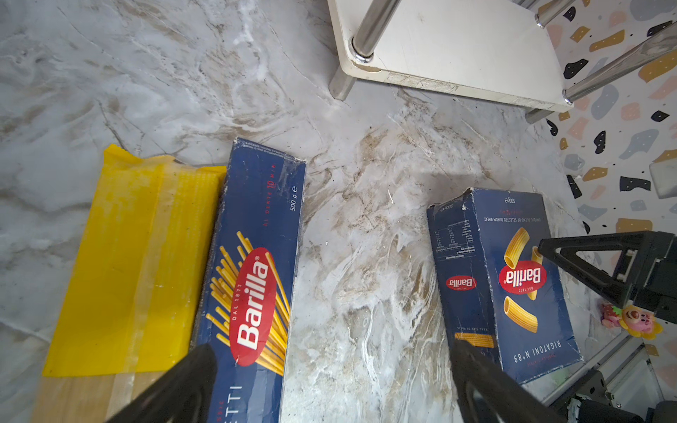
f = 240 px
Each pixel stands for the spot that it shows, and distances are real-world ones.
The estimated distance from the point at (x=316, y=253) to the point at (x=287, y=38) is 26 centimetres.
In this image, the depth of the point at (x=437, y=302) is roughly 30 centimetres.
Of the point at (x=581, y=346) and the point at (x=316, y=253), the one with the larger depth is the point at (x=581, y=346).
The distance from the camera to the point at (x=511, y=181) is 43 centimetres.
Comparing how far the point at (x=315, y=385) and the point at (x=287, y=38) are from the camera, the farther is the point at (x=287, y=38).
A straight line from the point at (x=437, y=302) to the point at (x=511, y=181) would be 28 centimetres long.
